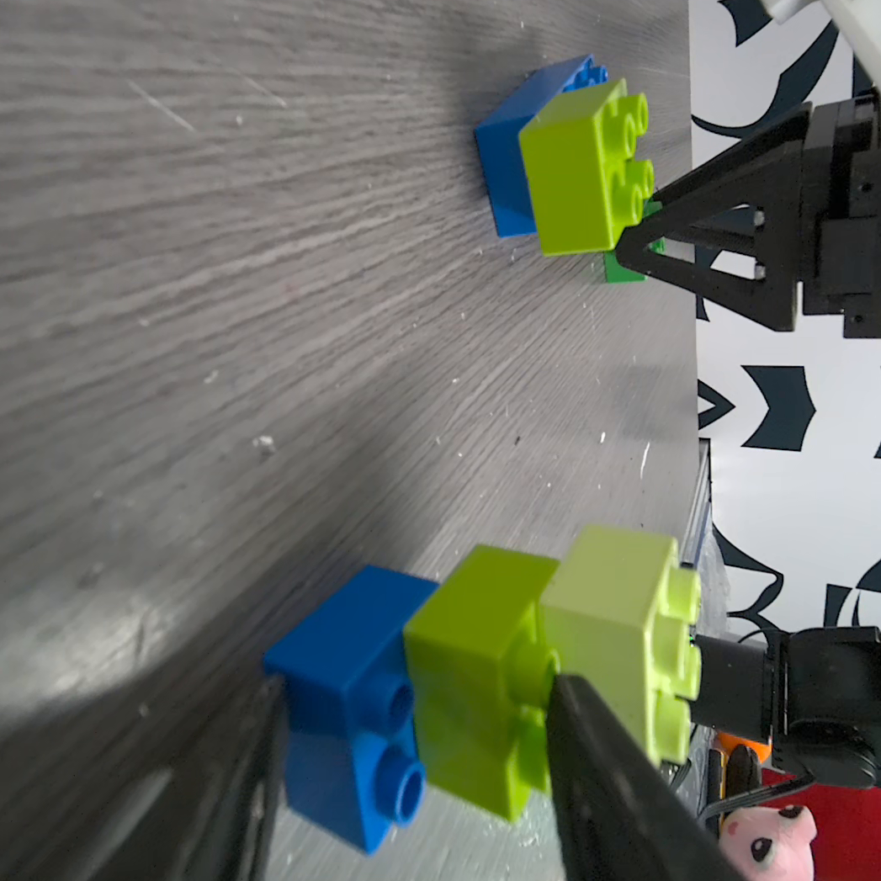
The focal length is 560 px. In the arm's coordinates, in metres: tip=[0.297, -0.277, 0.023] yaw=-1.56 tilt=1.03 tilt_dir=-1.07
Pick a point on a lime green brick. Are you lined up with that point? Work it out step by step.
Lime green brick: at (459, 669)
Going straight down, the gripper lands at: (396, 715)
Error right in the image ~ -0.003 m
Error up in the image ~ 0.012 m
Image right, in the arm's axes = (cos(yaw), sin(yaw)) = (cos(-1.56), sin(-1.56)) = (0.011, -1.000)
Image up, in the arm's axes = (-sin(yaw), cos(yaw)) = (1.000, 0.011)
Move = error right * image right + error up * image up = -0.003 * (0.011, -1.000) + 0.012 * (1.000, 0.011) = (0.012, 0.003) m
Target = tip + move = (0.297, -0.277) + (0.012, 0.003) = (0.309, -0.274) m
Length of the move = sqrt(0.012**2 + 0.003**2) = 0.012 m
Lined up (within 0.02 m)? 0.012 < 0.02, so yes
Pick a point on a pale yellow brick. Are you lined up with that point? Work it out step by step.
Pale yellow brick: at (618, 633)
Going straight down, the gripper lands at: (396, 715)
Error right in the image ~ 0.013 m
Error up in the image ~ 0.016 m
Image right, in the arm's axes = (cos(yaw), sin(yaw)) = (cos(-1.56), sin(-1.56)) = (0.011, -1.000)
Image up, in the arm's axes = (-sin(yaw), cos(yaw)) = (1.000, 0.011)
Move = error right * image right + error up * image up = 0.013 * (0.011, -1.000) + 0.016 * (1.000, 0.011) = (0.016, -0.013) m
Target = tip + move = (0.297, -0.277) + (0.016, -0.013) = (0.313, -0.290) m
Length of the move = sqrt(0.016**2 + (-0.013)**2) = 0.021 m
Lined up (within 0.02 m)? 0.021 >= 0.02, so no
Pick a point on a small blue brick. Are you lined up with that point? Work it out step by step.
Small blue brick: at (348, 719)
Going straight down, the gripper lands at: (396, 715)
Error right in the image ~ -0.016 m
Error up in the image ~ 0.008 m
Image right, in the arm's axes = (cos(yaw), sin(yaw)) = (cos(-1.56), sin(-1.56)) = (0.011, -1.000)
Image up, in the arm's axes = (-sin(yaw), cos(yaw)) = (1.000, 0.011)
Move = error right * image right + error up * image up = -0.016 * (0.011, -1.000) + 0.008 * (1.000, 0.011) = (0.008, 0.016) m
Target = tip + move = (0.297, -0.277) + (0.008, 0.016) = (0.305, -0.261) m
Length of the move = sqrt(0.008**2 + 0.016**2) = 0.018 m
Lined up (within 0.02 m)? 0.018 < 0.02, so yes
